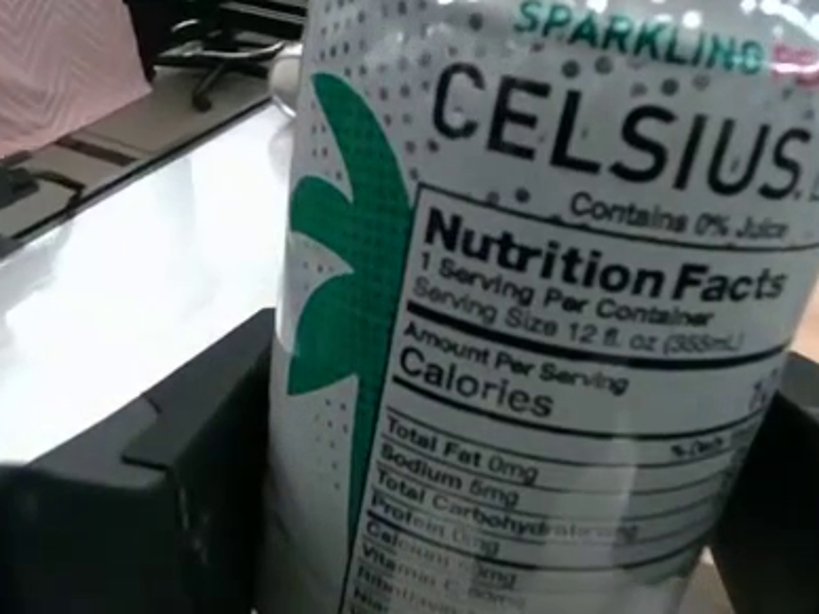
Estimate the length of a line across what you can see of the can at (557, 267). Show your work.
Physical size ≈ 5.1 cm
Opposite edges: (288, 236), (808, 296)
Size in the image = √((808 − 288)² + (296 − 236)²) = 523 px
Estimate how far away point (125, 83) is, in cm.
239.0
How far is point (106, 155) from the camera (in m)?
2.069
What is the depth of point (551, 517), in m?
0.063
